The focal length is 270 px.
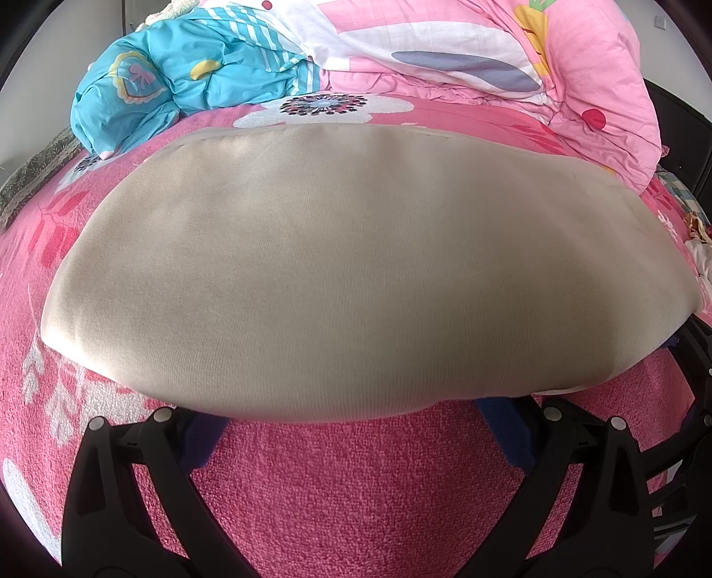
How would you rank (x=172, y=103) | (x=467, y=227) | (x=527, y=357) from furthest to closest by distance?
(x=172, y=103), (x=467, y=227), (x=527, y=357)

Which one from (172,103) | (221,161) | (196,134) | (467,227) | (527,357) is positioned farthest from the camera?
(172,103)

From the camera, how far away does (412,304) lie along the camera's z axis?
75 mm

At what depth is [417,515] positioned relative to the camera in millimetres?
90

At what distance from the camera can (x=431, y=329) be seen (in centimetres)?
7.1

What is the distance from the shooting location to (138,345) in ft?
0.220

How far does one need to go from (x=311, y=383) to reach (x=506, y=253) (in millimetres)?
76

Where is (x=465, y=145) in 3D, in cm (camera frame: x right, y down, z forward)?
(6.3, -8.8, 13.6)

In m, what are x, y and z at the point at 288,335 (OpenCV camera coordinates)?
(-0.019, 0.011, 0.071)

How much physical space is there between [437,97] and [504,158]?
437mm

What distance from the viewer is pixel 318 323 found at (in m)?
0.073

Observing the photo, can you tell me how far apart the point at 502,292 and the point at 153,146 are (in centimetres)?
49.4

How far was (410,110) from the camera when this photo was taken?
1.112 ft

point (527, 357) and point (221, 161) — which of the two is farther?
point (221, 161)

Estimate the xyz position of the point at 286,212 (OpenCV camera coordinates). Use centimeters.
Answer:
(-2.7, -3.1, 9.9)

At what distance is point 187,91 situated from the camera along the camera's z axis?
1.057 ft

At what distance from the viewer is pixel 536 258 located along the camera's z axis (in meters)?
0.084

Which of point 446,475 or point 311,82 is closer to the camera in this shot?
point 446,475

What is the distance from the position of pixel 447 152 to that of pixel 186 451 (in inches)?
6.87

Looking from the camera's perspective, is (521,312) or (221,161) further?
(221,161)

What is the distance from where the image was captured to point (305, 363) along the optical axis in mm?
68

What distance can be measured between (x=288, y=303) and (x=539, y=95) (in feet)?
2.100

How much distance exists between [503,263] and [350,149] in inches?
3.69
